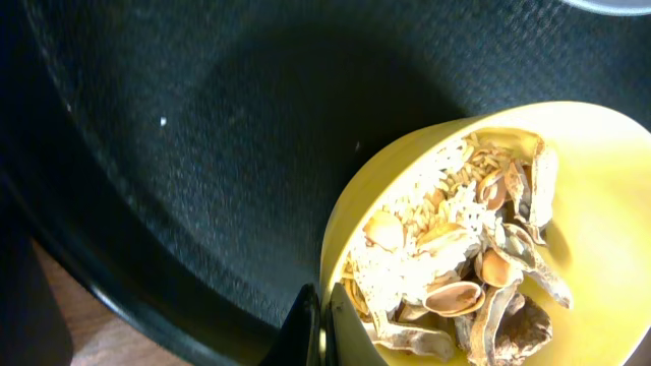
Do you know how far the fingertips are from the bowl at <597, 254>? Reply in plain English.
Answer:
The bowl at <597, 254> is 10.9 centimeters away.
